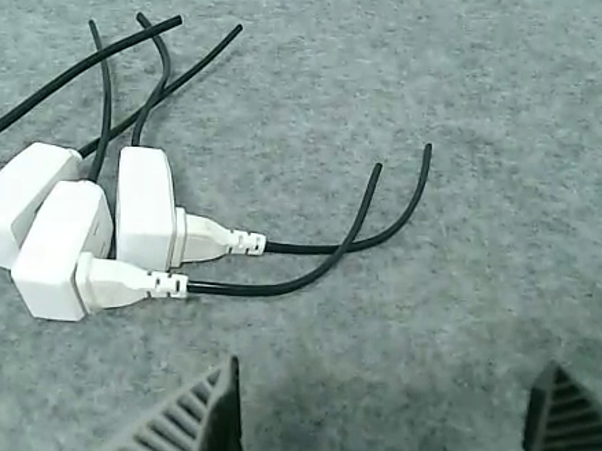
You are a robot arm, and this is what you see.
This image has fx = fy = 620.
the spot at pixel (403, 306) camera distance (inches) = 8.1
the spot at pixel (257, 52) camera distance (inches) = 9.6
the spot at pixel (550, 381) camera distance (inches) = 4.4
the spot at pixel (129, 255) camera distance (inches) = 7.7
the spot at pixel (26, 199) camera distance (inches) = 7.6
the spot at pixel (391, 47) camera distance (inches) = 10.0
